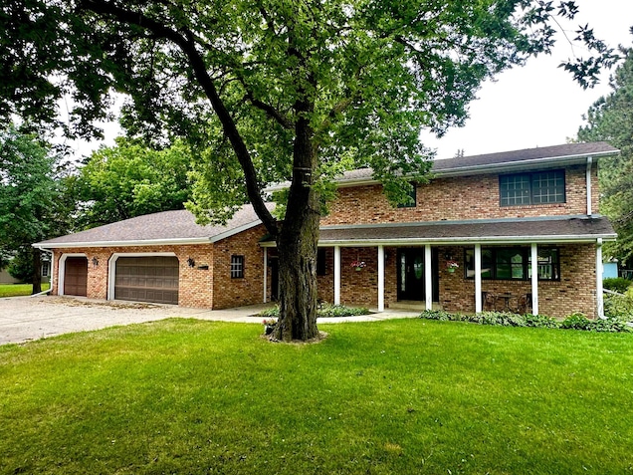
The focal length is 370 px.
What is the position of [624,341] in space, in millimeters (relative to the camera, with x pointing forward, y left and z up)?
(8259, -6876, -2311)

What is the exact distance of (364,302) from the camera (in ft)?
48.5

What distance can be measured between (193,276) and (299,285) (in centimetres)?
752

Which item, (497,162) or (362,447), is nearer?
(362,447)

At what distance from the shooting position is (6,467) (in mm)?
3368

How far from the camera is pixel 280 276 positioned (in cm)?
857

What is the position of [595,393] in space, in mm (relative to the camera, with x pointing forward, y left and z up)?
(5196, -3919, -2194)

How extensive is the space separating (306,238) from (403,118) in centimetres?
329

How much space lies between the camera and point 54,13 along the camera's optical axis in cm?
404

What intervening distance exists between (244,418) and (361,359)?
3.01m

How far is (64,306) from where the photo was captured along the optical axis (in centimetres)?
1525

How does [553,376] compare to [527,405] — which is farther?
[553,376]

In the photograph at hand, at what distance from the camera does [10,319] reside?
1195 centimetres

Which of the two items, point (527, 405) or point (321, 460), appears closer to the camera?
point (321, 460)

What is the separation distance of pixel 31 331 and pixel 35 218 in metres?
13.2

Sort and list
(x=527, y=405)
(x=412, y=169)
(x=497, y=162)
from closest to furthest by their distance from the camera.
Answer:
(x=527, y=405) → (x=412, y=169) → (x=497, y=162)

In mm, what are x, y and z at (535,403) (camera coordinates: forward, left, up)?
(4851, -2875, -2177)

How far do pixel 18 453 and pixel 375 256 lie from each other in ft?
40.5

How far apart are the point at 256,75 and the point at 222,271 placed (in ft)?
28.0

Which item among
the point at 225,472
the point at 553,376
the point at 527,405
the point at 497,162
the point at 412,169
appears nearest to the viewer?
the point at 225,472

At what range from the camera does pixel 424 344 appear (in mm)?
8013

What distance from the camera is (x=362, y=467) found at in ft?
11.2

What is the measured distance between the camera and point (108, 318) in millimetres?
12107
